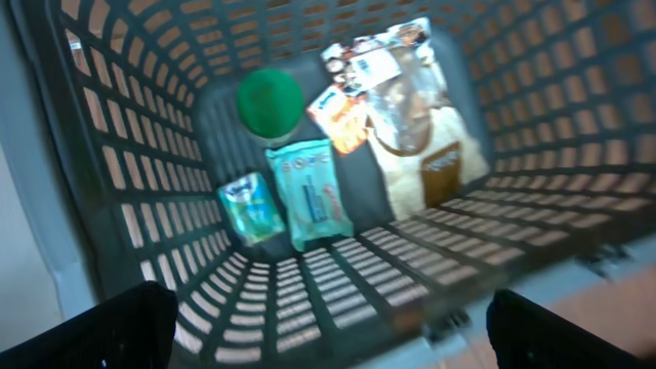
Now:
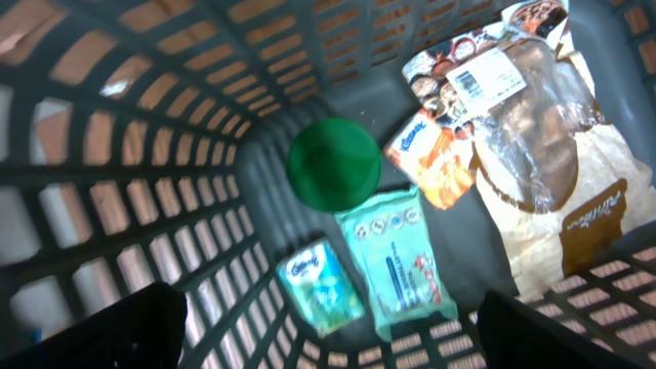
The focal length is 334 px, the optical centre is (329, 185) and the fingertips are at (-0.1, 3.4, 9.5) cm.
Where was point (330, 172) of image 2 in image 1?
[270, 113]
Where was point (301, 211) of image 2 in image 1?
[240, 152]
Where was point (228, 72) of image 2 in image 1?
[204, 22]
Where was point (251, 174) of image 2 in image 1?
[203, 122]
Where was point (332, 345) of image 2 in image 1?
[256, 258]
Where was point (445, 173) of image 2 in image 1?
[347, 127]
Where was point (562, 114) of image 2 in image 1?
[424, 96]
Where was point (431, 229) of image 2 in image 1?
[336, 167]
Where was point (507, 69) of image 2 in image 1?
[390, 61]
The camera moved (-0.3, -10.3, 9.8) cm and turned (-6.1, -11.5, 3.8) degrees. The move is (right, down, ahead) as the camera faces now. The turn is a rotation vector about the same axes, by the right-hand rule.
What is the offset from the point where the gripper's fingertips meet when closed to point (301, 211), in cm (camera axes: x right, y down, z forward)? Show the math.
Match in image 1: (240, 152)
Lens distortion: small
Corrected for the turn = (240, 152) rotated by (6.1, 11.5, -3.8) degrees = (305, 121)
Shift in y = 121 − 211 = -90 px
Pixels from centre = 121 − 185 = -64 px
Depth = (focal length × move down − pixels from centre × move ahead) / shift = (334 × (-10.3) − (-64) × 9.8) / (-90) = (-3440.2 − (-627.2)) / (-90) = -2813 / (-90) = 31.3 cm
Right of the camera = (x − centre x) × depth / focal length = (301 − 329) × 31.3 / 334 = -2.6 cm
Down from the camera = (y − centre y) × depth / focal length = (211 − 185) × 31.3 / 334 = 2.4 cm
Offset = (right, down, depth) − fingertips = (-2.6, 2.4, 31.3) − (-0.1, 3.4, 9.5) = (-2.5, -1.0, 21.8) cm
Is that point where the fingertips would close? no
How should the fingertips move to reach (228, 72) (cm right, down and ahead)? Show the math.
Match in image 1: (204, 22)
Lens distortion: small
Corrected for the turn = (204, 22) rotated by (6.1, 11.5, -3.8) degrees = (260, -7)
Shift in y = -7 − 72 = -79 px
Pixels from centre = -7 − 185 = -192 px
Depth = (focal length × move down − pixels from centre × move ahead) / shift = (334 × (-10.3) − (-192) × 9.8) / (-79) = (-3440.2 − (-1881.6)) / (-79) = -1558.6 / (-79) = 19.7 cm
Right of the camera = (x − centre x) × depth / focal length = (228 − 329) × 19.7 / 334 = -6.0 cm
Down from the camera = (y − centre y) × depth / focal length = (72 − 185) × 19.7 / 334 = -6.7 cm
Offset = (right, down, depth) − fingertips = (-6.0, -6.7, 19.7) − (-0.1, 3.4, 9.5) = (-5.9, -10.1, 10.2) cm
Is that point where the fingertips would close? no
